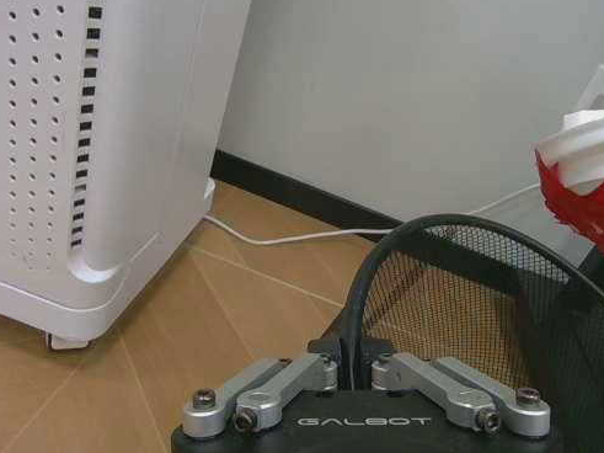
The camera sees pixel (321, 232) at a depth of 93 centimeters.
The camera depth at pixel (426, 64) is 80 centimeters.
Pixel (75, 174) sits 40 centimeters from the camera.
A string stretched from pixel (105, 68) to pixel (577, 361) would measure 68 centimeters.
Of pixel (3, 427) and pixel (7, 133), the more remote from the camera is pixel (3, 427).
